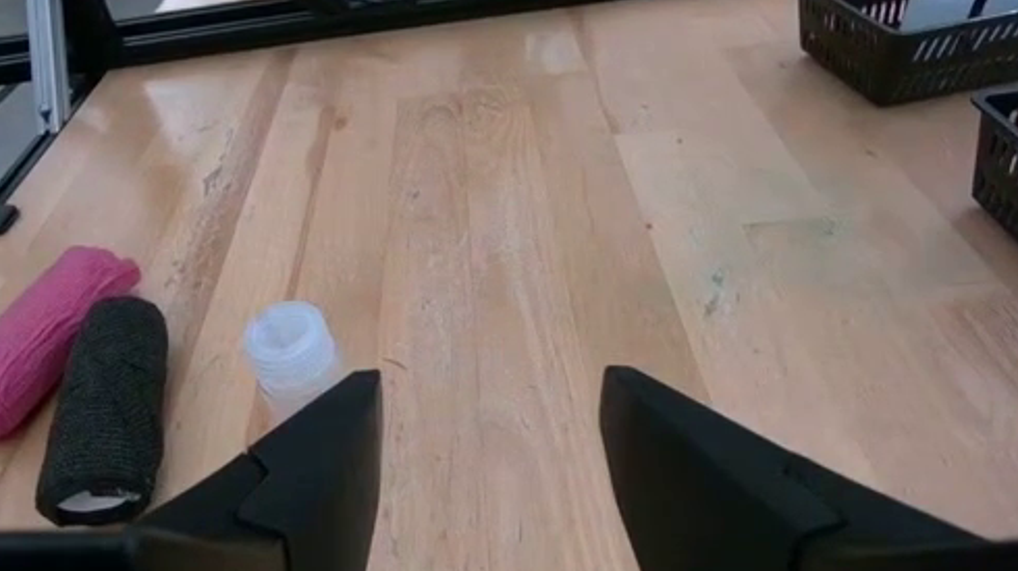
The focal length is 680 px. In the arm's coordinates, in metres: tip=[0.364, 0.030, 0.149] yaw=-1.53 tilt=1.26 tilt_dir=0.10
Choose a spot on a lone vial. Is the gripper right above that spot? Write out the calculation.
Lone vial: at (289, 351)
Going straight down, the gripper lands: below the picture
Error right in the picture: about -0.076 m
Error up in the picture: about 0.102 m
Picture right, in the arm's axes = (cos(yaw), sin(yaw)) = (cos(-1.53), sin(-1.53)) = (0.041, -0.999)
Picture up, in the arm's axes = (-sin(yaw), cos(yaw)) = (0.999, 0.041)
Move = error right * picture right + error up * picture up = -0.076 * (0.041, -0.999) + 0.102 * (0.999, 0.041) = (0.099, 0.080) m
New position = tip + move = (0.364, 0.030) + (0.099, 0.080) = (0.463, 0.110) m
Length of the move = sqrt(0.099^2 + 0.080^2) = 0.127 m
Lined up (within 0.02 m)? 0.127 >= 0.02, so no
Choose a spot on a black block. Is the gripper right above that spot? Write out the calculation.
Black block: at (104, 408)
Going straight down, the gripper lands: below the picture
Error right in the picture: about -0.161 m
Error up in the picture: about 0.106 m
Picture right, in the arm's axes = (cos(yaw), sin(yaw)) = (cos(-1.53), sin(-1.53)) = (0.041, -0.999)
Picture up, in the arm's axes = (-sin(yaw), cos(yaw)) = (0.999, 0.041)
Move = error right * picture right + error up * picture up = -0.161 * (0.041, -0.999) + 0.106 * (0.999, 0.041) = (0.099, 0.165) m
New position = tip + move = (0.364, 0.030) + (0.099, 0.165) = (0.463, 0.195) m
Length of the move = sqrt(0.099^2 + 0.165^2) = 0.192 m
Lined up (within 0.02 m)? 0.192 >= 0.02, so no
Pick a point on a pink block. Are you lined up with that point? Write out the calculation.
Pink block: at (28, 337)
Going straight down, the gripper lands: below the picture
Error right in the picture: about -0.217 m
Error up in the picture: about 0.152 m
Picture right, in the arm's axes = (cos(yaw), sin(yaw)) = (cos(-1.53), sin(-1.53)) = (0.041, -0.999)
Picture up, in the arm's axes = (-sin(yaw), cos(yaw)) = (0.999, 0.041)
Move = error right * picture right + error up * picture up = -0.217 * (0.041, -0.999) + 0.152 * (0.999, 0.041) = (0.143, 0.223) m
New position = tip + move = (0.364, 0.030) + (0.143, 0.223) = (0.507, 0.253) m
Length of the move = sqrt(0.143^2 + 0.223^2) = 0.265 m
Lined up (within 0.02 m)? 0.265 >= 0.02, so no
